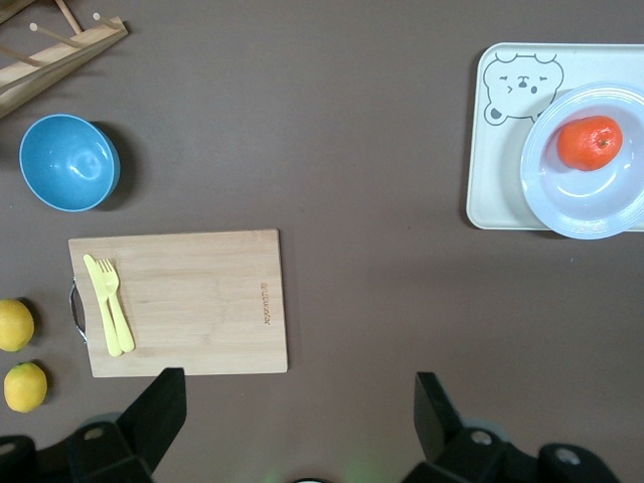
What is the depth value of the point at (427, 231)? Answer in a sentence.
=> Along the camera's viewing axis, the point at (427, 231) is 24.0 in out.
How far does the point at (144, 442) lie from the point of view of this shot? Answer in a sentence.
=> The camera sees the point at (144, 442) at a depth of 4.6 in.
Depth to the point at (145, 273), please. Answer in a sentence.
=> The estimated depth of the point at (145, 273) from the camera is 24.2 in.
Checking: how far is the point at (328, 389) from my camera right now? Tell me briefly.
=> The depth of the point at (328, 389) is 26.1 in.
Under 35 in from the camera, the point at (582, 302)? (yes/no)
=> yes
From this vantage point, how far off is the point at (460, 344)? Answer in a sentence.
=> The photo places the point at (460, 344) at a depth of 25.3 in.
For this image, determine the depth of the point at (105, 329). Answer in a sentence.
=> The camera is separated from the point at (105, 329) by 24.7 in.
